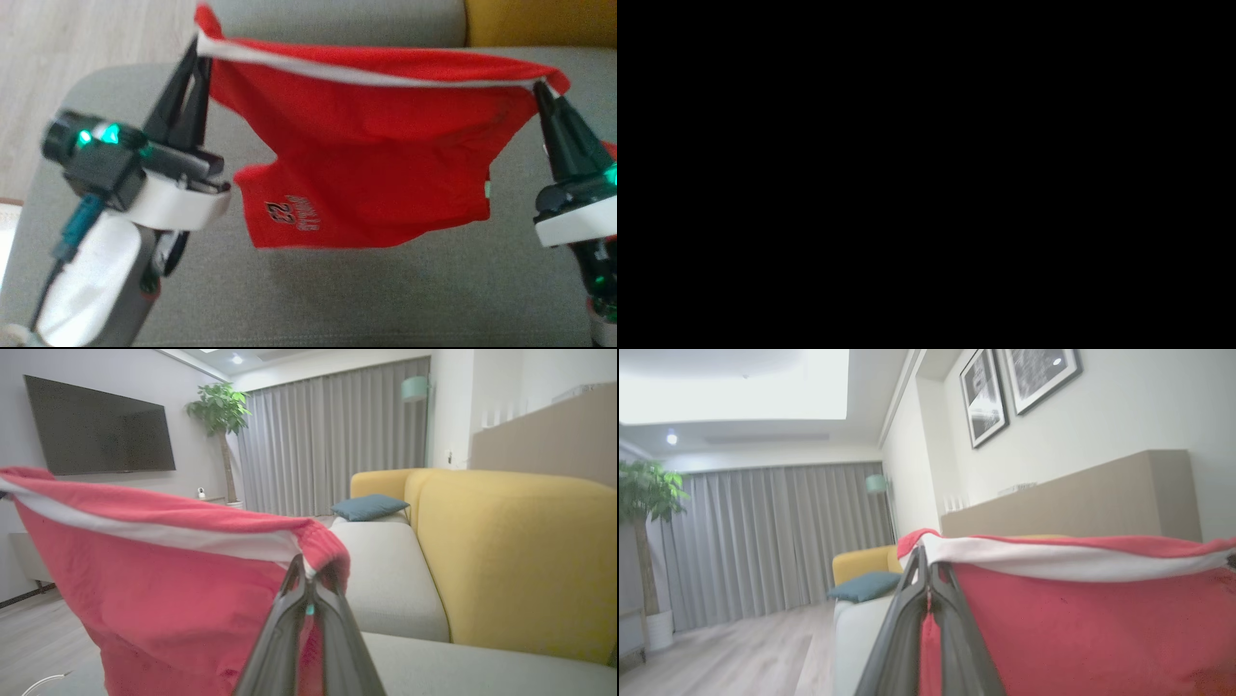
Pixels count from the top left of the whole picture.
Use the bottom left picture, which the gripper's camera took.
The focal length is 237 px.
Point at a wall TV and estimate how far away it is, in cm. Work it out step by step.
Location: (98, 429)
Edge pixels: (98, 391), (102, 473)
Size in pixels = sqrt((102 - 98)^2 + (473 - 391)^2) = 82 px
Actual size ≈ 73.5 cm
Distance from the camera = focal length * actual size / size in pixels = 237 * 73.5 / 82 = 212.4 cm
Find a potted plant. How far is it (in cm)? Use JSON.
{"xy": [218, 411], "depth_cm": 317.0}
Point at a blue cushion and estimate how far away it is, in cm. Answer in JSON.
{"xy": [368, 507], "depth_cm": 175.9}
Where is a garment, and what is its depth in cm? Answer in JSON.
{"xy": [168, 590], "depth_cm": 13.1}
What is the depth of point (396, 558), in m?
0.973
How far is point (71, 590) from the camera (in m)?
0.146
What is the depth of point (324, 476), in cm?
385.2
